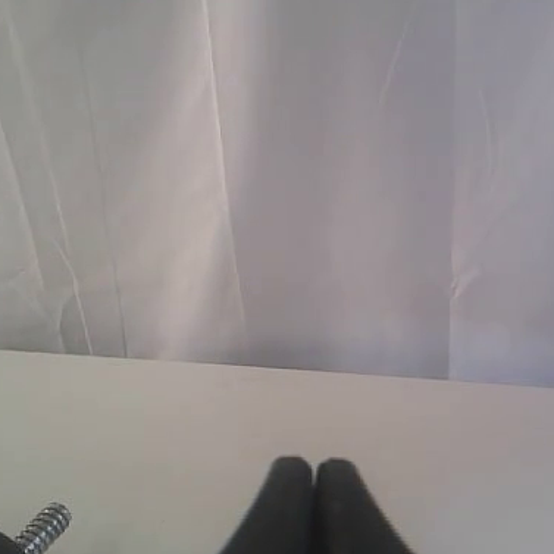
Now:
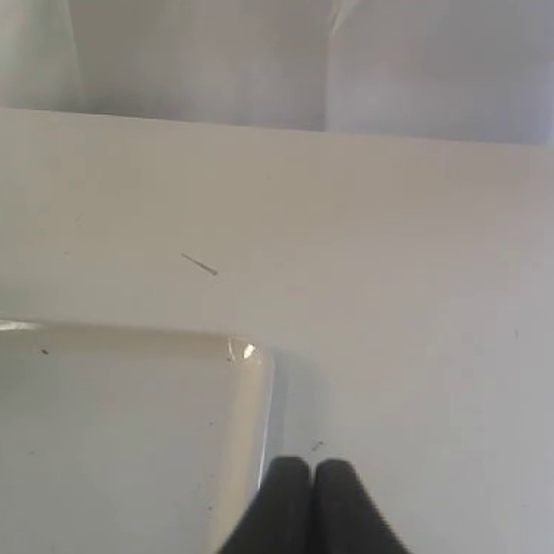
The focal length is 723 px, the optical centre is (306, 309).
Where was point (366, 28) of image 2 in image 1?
[483, 295]
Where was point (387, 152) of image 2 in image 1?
[505, 399]
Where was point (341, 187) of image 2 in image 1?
[465, 445]
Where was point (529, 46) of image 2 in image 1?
out of view
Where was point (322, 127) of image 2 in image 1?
[446, 368]
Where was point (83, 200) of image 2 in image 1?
[252, 464]
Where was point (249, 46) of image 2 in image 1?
[383, 309]
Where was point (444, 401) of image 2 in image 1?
out of view
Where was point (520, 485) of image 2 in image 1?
out of view
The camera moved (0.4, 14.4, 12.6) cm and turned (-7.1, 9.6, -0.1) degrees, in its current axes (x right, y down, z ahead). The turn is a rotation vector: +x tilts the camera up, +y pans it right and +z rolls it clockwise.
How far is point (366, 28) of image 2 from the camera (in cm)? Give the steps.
Match in image 1: (483, 295)
Lens distortion: small
Without the rotation = (483, 295) rotated by (7.1, -9.6, 0.1) degrees = (360, 206)
Disparity in y = 206 - 28 = 178 px
Pixels from centre = 206 - 309 = -103 px
Depth = (focal length * move down - pixels from centre * move ahead) / disparity = (723 * 14.4 - (-103) * 12.6) / 178 = (10411.2 - (-1297.8)) / 178 = 11709 / 178 = 65.8 cm
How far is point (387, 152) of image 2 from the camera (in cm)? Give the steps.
Match in image 1: (505, 399)
Lens distortion: small
Without the rotation = (505, 399) rotated by (7.1, -9.6, 0.1) degrees = (378, 308)
Disparity in y = 308 - 152 = 156 px
Pixels from centre = 308 - 309 = -1 px
Depth = (focal length * move down - pixels from centre * move ahead) / disparity = (723 * 14.4 - (-1) * 12.6) / 156 = (10411.2 - (-12.6)) / 156 = 10423.8 / 156 = 66.8 cm
